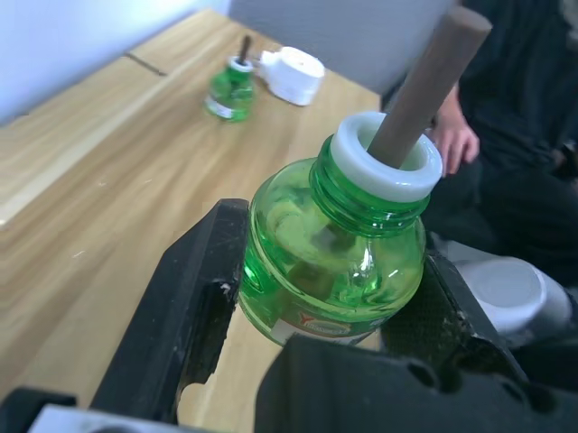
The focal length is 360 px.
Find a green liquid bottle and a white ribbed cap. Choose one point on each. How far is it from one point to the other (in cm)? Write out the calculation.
Green liquid bottle: at (334, 261), depth ≈ 6.9 cm
White ribbed cap: at (408, 184), depth ≈ 5.9 cm
Gap in the image plane ≈ 1.8 cm
Depth gap = 6.9 - 5.9 = 1.0 cm
Total distance = √(gap in the image plane² + depth gap²) = √(1.8² + 1.0²) = 2.1 cm
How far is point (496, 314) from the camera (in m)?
0.334
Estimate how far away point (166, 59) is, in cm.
38.8
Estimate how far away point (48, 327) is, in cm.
21.1
